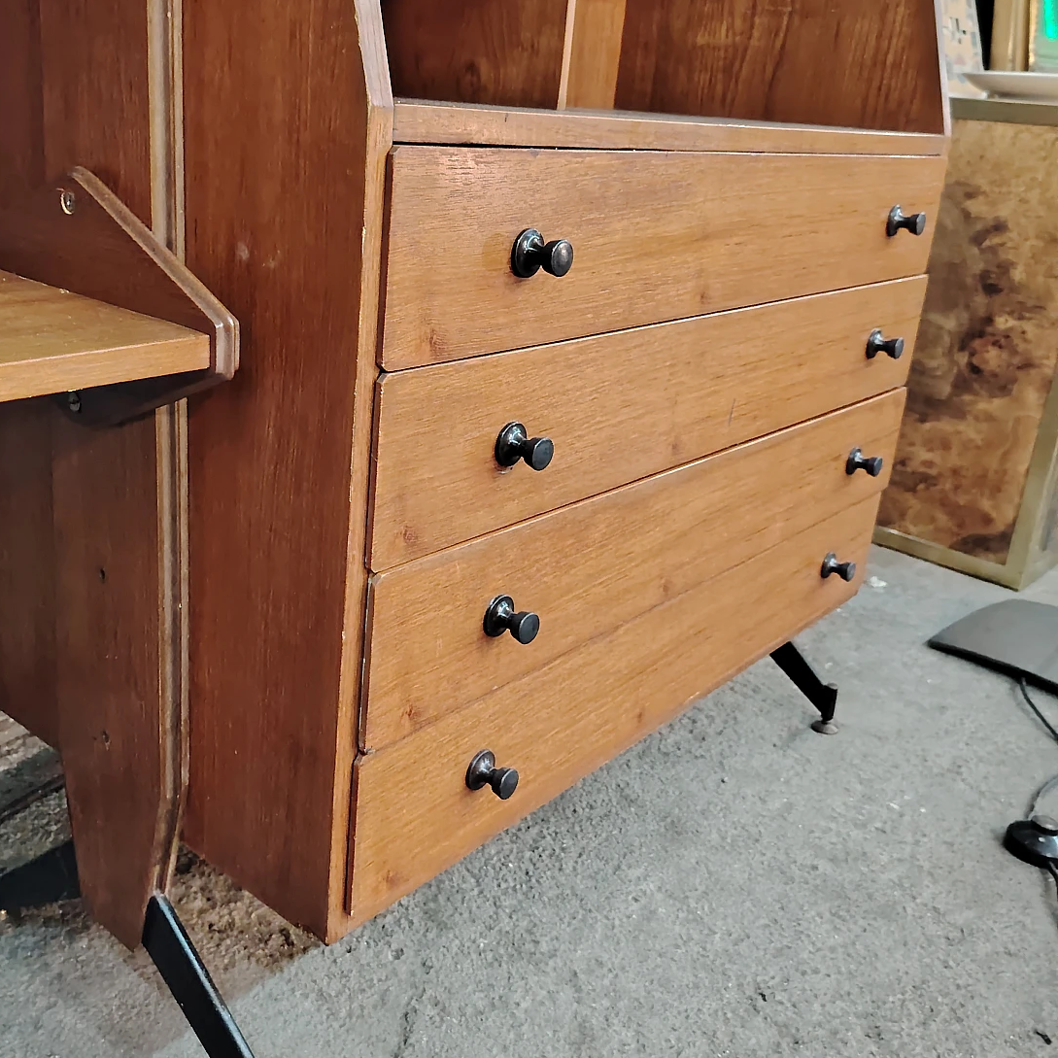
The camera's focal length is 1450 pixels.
Give the depth of the drawer front at column 629, row 237 relative to the camera. Answer in a sentence.
Answer:
From where the picture was taken, the drawer front at column 629, row 237 is about 145 cm away.
What's the z-distance of the bottom drawer at column 581, row 709 from the camera? Answer in a sentence.
Answer:
The distance from the camera to the bottom drawer at column 581, row 709 is 164 cm.
How much more distant from the viewpoint is the spot at pixel column 597, row 202 than the spot at pixel column 391, row 203? Answer in a sentence.
Answer:
Compared with the spot at pixel column 391, row 203, the spot at pixel column 597, row 202 is farther from the lens by 19 cm.
Determine whether the spot at pixel column 620, row 361 is positioned at a distance of less than 300 cm from the camera.
Answer:
yep
Tell me if the spot at pixel column 893, row 936 is beyond 100 cm from the camera.
Answer:
yep
what is distance between the spot at pixel column 597, row 202 and the bottom drawer at column 581, row 709
Answer in a sentence.
Answer:
In the real scene, the spot at pixel column 597, row 202 and the bottom drawer at column 581, row 709 are separated by 58 cm, point to point.
